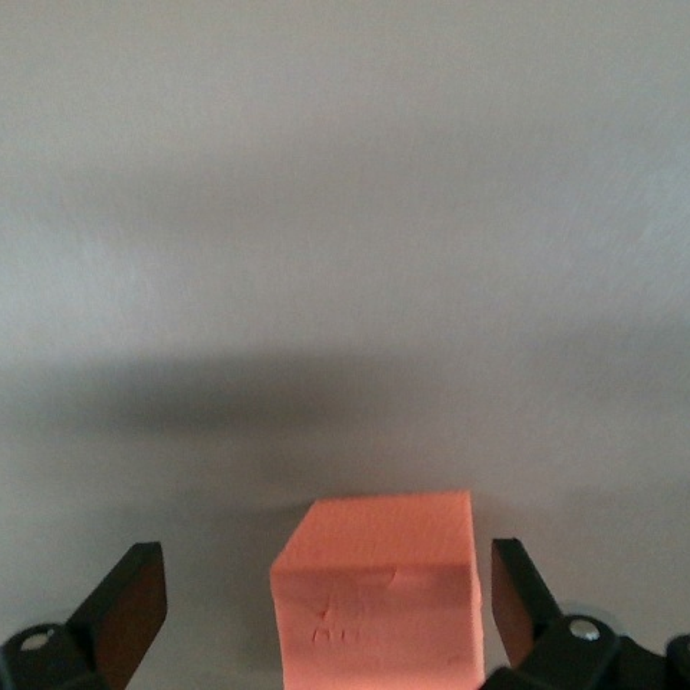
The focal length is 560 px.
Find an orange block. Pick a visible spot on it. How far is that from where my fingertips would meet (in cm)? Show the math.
Where the fingertips would meet: pixel (329, 549), depth ≈ 16.4 cm
Orange block: pixel (377, 588), depth ≈ 14.2 cm
Ahead = object depth - fingertip depth = 14.2 - 16.4 = -2.2 cm
Right of the fingertips ≈ 1.4 cm
Down from the fingertips ≈ 0.2 cm
Distance = √(ahead² + right² + down²) = √((-2.2)² + 1.4² + 0.2²) = 2.6 cm
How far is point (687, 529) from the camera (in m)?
0.186
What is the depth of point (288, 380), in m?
0.200
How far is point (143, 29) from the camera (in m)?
0.199
